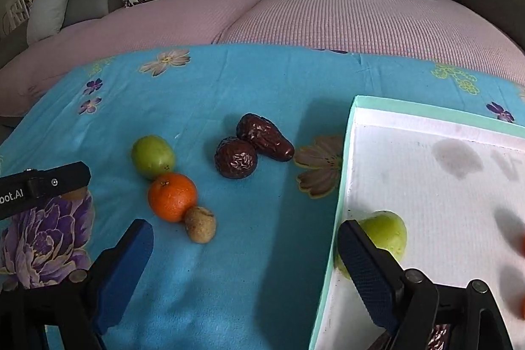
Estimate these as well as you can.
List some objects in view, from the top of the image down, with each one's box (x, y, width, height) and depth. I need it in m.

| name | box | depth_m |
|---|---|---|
| dark red dried date | [236, 113, 58, 49] | 0.218 |
| dark red dried date | [214, 137, 44, 42] | 0.201 |

